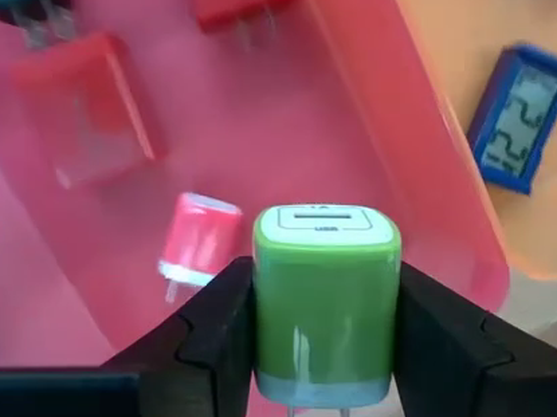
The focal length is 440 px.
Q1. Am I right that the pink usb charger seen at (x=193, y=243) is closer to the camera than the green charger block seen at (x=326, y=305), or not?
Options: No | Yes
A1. No

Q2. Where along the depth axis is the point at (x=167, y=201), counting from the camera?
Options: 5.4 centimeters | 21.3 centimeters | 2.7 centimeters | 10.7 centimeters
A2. 21.3 centimeters

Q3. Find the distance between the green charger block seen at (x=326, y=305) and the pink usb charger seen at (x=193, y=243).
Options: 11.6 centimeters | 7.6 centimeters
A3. 11.6 centimeters

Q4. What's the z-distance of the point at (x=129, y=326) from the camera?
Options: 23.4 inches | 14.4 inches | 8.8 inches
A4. 8.8 inches

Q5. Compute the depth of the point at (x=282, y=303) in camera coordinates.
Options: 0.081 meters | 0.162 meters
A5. 0.081 meters

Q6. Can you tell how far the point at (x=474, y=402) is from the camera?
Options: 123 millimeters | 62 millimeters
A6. 62 millimeters

